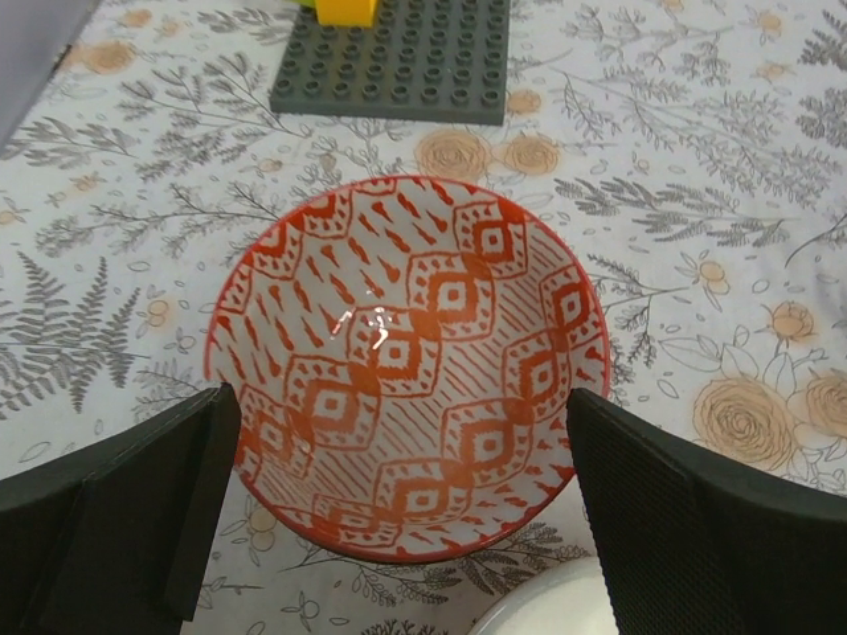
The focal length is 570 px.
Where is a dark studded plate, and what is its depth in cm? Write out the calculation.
Position in the image: (397, 60)
Edge pixels: (284, 54), (506, 63)
Size in pixels = √((506 − 284)² + (63 − 54)²) = 222 px
Actual size ≈ 12.6 cm
Distance = focal length × actual size / size in pixels = 570 × 12.6 / 222 = 32.4 cm
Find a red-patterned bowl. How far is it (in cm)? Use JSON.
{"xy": [405, 364], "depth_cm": 21.1}
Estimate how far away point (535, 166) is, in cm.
29.0
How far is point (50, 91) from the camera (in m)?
0.330
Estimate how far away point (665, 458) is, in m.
0.093
